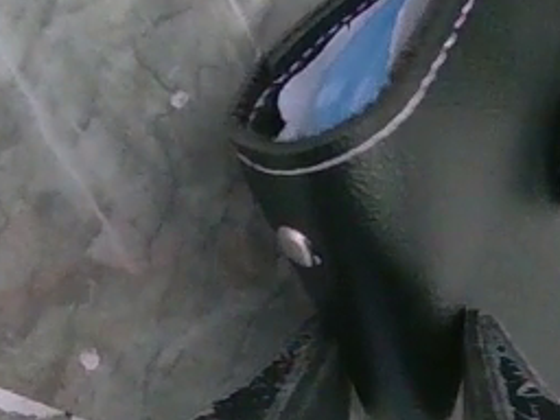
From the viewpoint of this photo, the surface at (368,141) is 5 inches away.
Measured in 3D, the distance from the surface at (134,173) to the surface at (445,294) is 2 inches.
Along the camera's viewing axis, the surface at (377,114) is 5 inches out.
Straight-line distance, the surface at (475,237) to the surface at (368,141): 1 inch.
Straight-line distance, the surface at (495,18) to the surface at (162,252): 2 inches.
